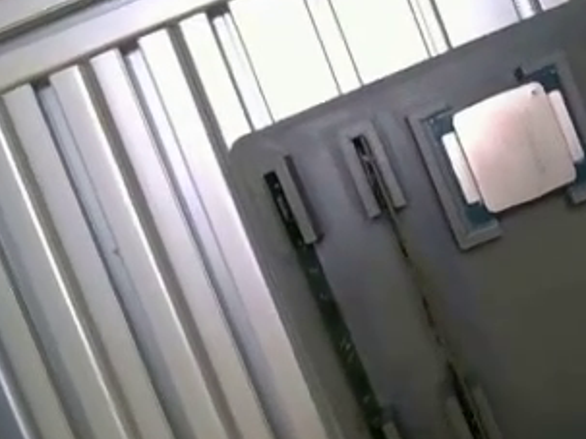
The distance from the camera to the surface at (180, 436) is 33.0 cm.
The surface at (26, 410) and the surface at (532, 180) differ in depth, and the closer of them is the surface at (532, 180).
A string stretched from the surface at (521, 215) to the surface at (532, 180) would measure 1.9 cm.
